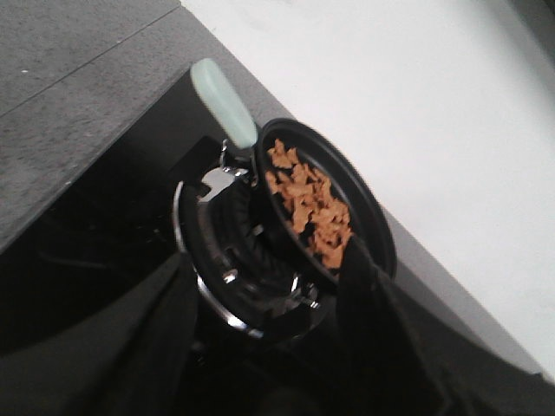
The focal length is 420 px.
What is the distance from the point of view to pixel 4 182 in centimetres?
25.6

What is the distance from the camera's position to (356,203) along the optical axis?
409mm

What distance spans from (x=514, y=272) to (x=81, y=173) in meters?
0.670

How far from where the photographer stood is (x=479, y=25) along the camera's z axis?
1.615 feet

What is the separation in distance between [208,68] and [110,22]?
8.95 inches

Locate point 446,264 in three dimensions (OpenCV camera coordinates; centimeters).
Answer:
(28.0, 12.7, 71.3)

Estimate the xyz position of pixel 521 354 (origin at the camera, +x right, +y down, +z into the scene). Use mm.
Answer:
(433, 296, 762)

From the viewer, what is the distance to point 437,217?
2.168 feet

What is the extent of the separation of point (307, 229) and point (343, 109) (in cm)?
30.1

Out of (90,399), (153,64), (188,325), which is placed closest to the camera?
(90,399)

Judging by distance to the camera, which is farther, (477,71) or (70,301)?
(477,71)

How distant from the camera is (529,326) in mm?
757

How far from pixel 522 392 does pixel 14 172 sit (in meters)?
0.285

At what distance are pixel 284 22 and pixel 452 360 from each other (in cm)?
52.1

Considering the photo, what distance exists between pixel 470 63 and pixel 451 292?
0.356 metres

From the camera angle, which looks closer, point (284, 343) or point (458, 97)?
point (284, 343)

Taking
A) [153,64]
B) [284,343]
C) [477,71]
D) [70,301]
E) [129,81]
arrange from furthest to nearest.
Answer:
[477,71] → [153,64] → [129,81] → [284,343] → [70,301]

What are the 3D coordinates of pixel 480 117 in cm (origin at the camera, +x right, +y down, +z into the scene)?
(26.2, -9.2, 55.5)

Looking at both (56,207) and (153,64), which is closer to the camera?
(56,207)

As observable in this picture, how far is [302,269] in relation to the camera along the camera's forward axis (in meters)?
0.285

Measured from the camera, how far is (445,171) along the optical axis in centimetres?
61.2

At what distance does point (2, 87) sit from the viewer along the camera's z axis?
29.0 centimetres

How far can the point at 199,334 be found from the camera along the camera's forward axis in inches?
11.52
